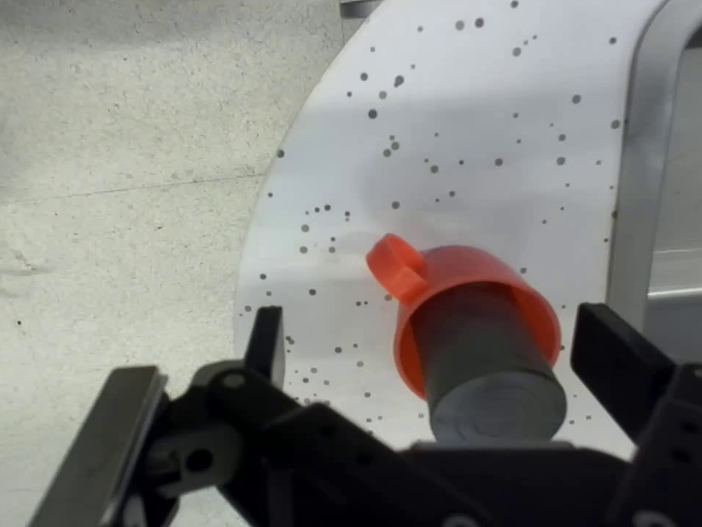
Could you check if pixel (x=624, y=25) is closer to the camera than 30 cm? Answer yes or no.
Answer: yes
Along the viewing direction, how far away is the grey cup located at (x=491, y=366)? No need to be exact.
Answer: The grey cup located at (x=491, y=366) sits about 15 cm away.
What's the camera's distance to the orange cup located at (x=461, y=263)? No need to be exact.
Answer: Looks like 19 cm.
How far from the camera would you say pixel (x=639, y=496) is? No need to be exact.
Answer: It's 7 cm away.
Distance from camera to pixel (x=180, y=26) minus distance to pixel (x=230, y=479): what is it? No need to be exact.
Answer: Roughly 60 cm.
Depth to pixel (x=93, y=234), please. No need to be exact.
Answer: 85 cm from the camera.
